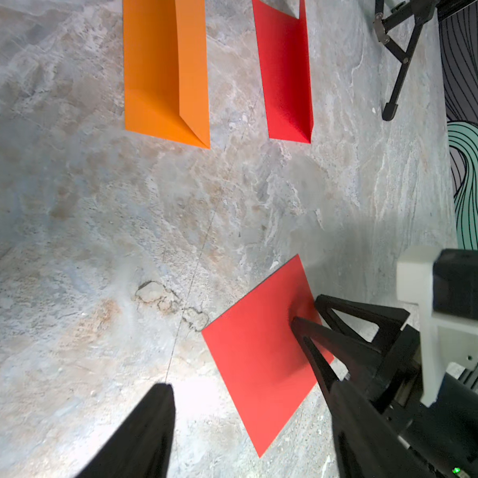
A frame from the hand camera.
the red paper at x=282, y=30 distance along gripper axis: 26.4 cm
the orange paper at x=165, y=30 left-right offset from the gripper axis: left 6.2 cm
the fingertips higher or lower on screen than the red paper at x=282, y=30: lower
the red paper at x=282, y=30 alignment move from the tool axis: right 3.0 cm, up 14.5 cm
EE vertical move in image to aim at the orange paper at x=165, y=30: up
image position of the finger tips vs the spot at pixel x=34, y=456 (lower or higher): higher
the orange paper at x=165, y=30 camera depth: 19.1 cm
